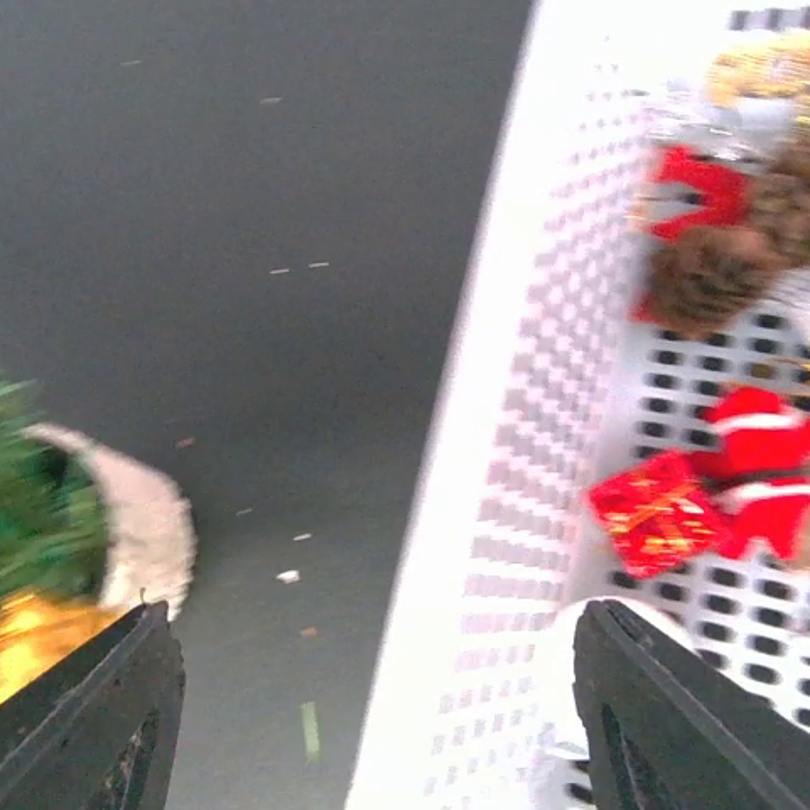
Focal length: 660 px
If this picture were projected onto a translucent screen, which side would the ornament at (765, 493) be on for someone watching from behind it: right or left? left
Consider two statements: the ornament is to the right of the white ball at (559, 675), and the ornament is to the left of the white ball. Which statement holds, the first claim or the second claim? the first claim
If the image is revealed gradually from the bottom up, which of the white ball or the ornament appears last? the ornament
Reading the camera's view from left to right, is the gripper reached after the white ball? no
